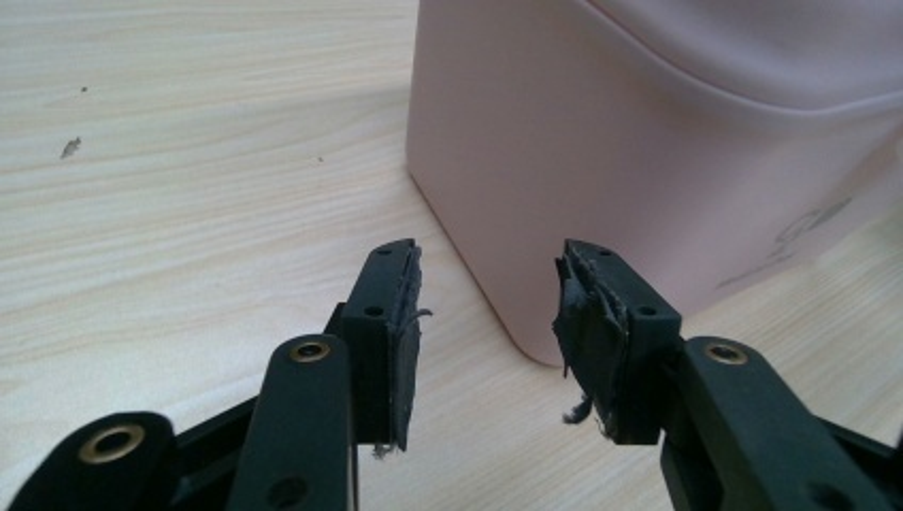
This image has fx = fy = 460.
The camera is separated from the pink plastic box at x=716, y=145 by 4.4 inches.
